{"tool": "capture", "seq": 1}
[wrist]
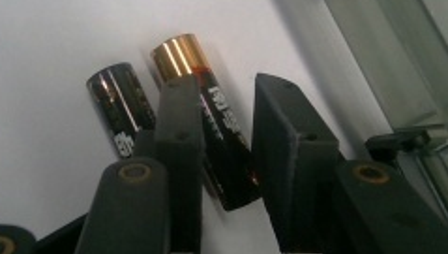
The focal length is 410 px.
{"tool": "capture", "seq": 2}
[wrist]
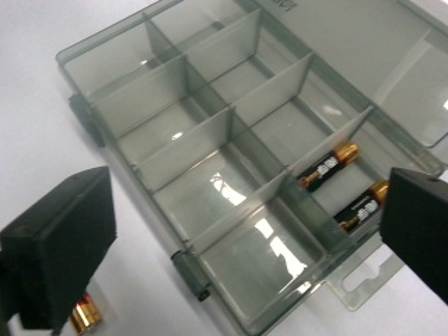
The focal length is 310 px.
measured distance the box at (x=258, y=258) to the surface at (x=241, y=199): 3.7 centimeters
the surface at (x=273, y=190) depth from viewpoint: 17.4 centimeters
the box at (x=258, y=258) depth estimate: 18.0 centimeters
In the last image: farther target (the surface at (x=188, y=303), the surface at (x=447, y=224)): the surface at (x=188, y=303)
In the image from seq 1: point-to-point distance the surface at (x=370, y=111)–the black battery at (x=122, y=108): 7.3 centimeters
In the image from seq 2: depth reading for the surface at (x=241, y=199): 19.4 centimeters
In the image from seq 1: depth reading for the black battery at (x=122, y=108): 10.8 centimeters
